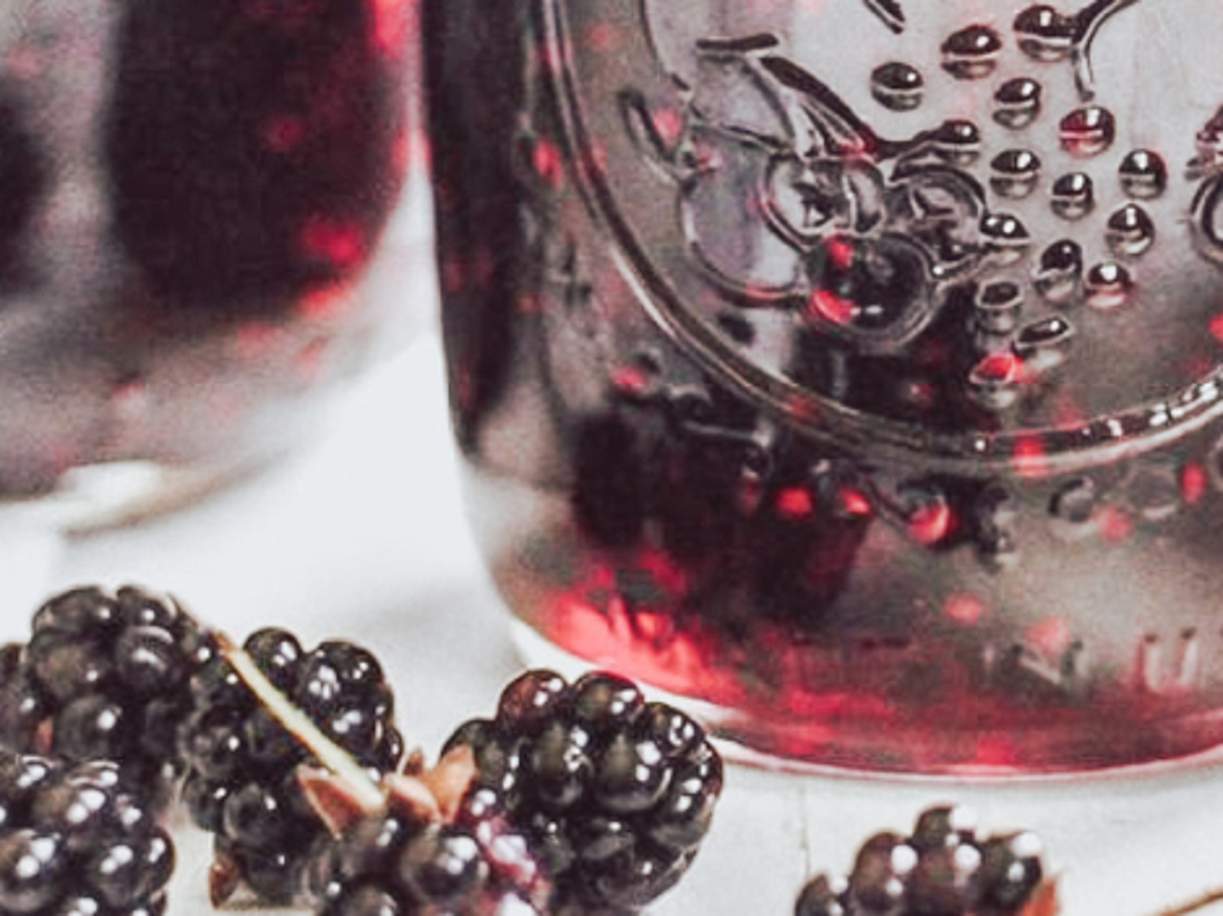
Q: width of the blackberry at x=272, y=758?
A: 0.6 inches.
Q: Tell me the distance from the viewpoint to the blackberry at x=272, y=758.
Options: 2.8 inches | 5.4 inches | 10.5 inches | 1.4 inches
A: 10.5 inches
